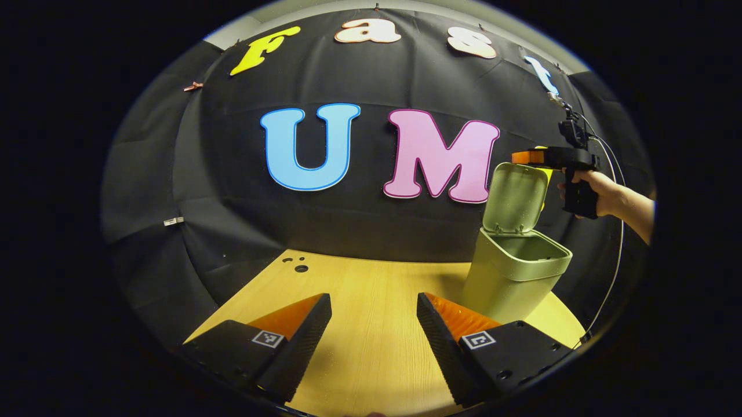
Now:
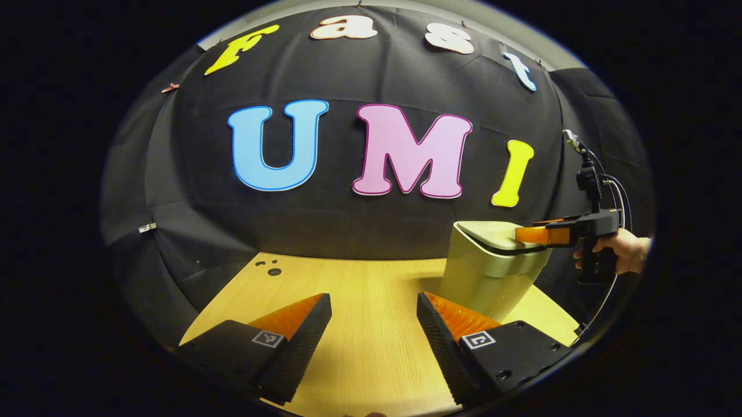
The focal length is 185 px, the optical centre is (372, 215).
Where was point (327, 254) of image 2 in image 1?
[355, 254]
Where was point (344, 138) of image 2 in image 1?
[375, 142]
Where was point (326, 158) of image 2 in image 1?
[357, 160]
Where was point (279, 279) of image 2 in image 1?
[305, 276]
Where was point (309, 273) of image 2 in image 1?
[336, 271]
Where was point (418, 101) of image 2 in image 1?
[447, 107]
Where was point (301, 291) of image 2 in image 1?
[325, 289]
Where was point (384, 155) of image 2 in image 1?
[414, 159]
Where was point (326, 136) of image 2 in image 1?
[357, 139]
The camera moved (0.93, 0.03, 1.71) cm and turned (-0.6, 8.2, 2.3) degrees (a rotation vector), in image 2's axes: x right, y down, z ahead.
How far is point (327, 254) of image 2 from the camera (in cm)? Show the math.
Same point in image 1: (355, 254)
Lens distortion: small
Without the rotation = (355, 254) rotated by (0.6, -8.2, -2.3) degrees = (329, 254)
Disparity in x = 329 − 327 = 2 px, too small to triangulate
Depth by eye ≈ 66.4 cm
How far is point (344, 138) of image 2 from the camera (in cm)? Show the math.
Same point in image 1: (375, 142)
Lens distortion: too large to triangulate
Depth by eye ≈ 47.4 cm
